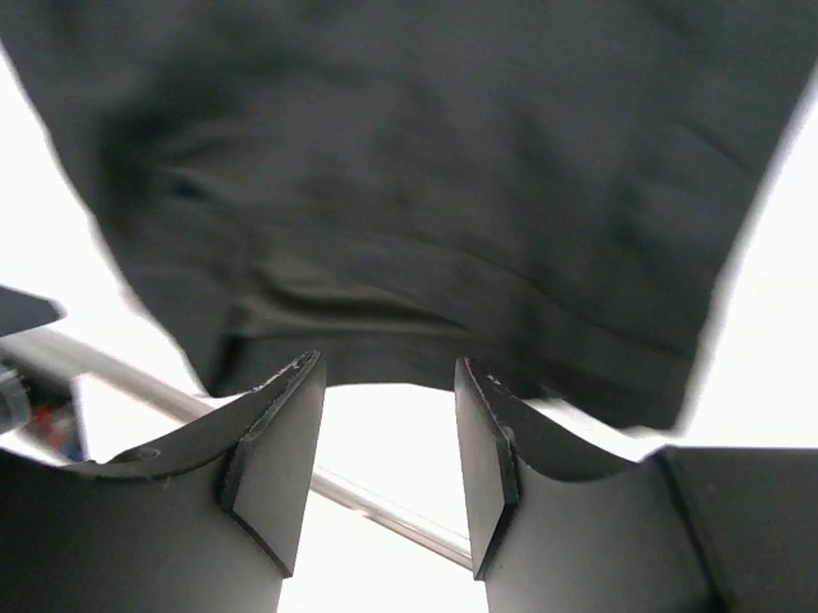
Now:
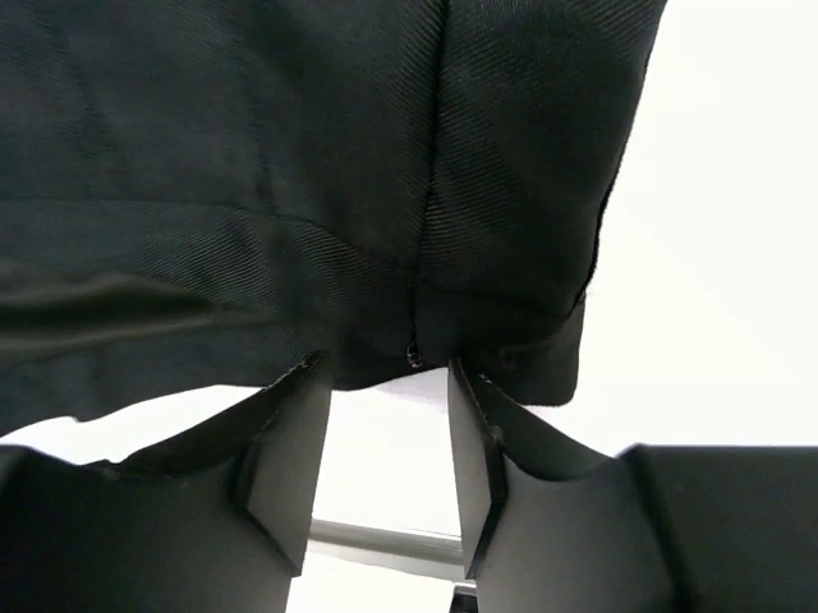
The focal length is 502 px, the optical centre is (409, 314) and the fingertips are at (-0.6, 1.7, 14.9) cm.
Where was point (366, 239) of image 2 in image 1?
[556, 289]
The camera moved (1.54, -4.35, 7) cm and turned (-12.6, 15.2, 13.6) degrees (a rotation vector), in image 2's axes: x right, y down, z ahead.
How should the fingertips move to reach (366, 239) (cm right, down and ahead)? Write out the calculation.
Same point in image 1: (556, 289)
Lens distortion: small
With the camera's turn undone = (556, 289) rotated by (12.6, -15.2, -13.6) degrees = (400, 160)
Shift in y = 160 - 239 = -79 px
Pixels from centre = 160 - 314 = -154 px
Depth = (focal length * move down - pixels from centre * move ahead) / shift = (502 * (-4.35) - (-154) * 7) / (-79) = (-2183.7 - (-1078)) / (-79) = -1105.7 / (-79) = 14.0 cm
Right of the camera = (x - centre x) * depth / focal length = (366 - 409) * 14.0 / 502 = -1.2 cm
Down from the camera = (y - centre y) * depth / focal length = (239 - 314) * 14.0 / 502 = -2.1 cm
From the fingertips = (right, down, depth) - fingertips = (-1.2, -2.1, 14.0) - (-0.6, 1.7, 14.9) = (-0.6, -3.8, -0.9) cm
Would the fingertips close on that exact spot? no
